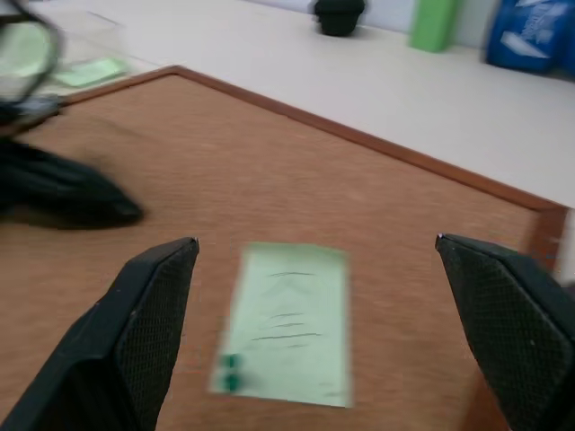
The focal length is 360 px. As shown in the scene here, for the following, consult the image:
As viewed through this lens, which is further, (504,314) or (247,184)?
(247,184)

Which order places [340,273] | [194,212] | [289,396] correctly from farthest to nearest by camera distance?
[194,212], [340,273], [289,396]

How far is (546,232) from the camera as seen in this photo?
7.85 inches

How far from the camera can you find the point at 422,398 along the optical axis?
12.7 cm

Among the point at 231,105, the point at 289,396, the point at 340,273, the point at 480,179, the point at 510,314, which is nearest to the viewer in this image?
the point at 510,314

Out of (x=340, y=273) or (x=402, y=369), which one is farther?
(x=340, y=273)

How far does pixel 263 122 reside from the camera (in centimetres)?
29.4

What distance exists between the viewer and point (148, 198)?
20.8 cm

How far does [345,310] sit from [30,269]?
0.148m

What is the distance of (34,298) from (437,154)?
26.4cm

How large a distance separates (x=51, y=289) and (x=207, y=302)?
0.071m

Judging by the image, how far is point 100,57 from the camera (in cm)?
35.1

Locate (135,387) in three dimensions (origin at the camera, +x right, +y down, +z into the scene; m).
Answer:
(-0.026, 0.030, 0.060)

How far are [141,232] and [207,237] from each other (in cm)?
3.5

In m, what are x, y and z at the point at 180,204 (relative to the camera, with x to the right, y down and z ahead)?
(-0.061, -0.007, 0.206)

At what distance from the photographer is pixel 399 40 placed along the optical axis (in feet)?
1.588

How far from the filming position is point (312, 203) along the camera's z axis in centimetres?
21.3

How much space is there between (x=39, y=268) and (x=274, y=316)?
0.114 metres

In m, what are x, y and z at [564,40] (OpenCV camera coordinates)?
(0.298, -0.187, 0.368)

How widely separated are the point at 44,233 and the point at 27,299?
44 millimetres

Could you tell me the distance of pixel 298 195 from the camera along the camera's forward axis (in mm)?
218

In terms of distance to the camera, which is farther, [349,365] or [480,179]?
[480,179]

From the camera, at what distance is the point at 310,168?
24.2 centimetres
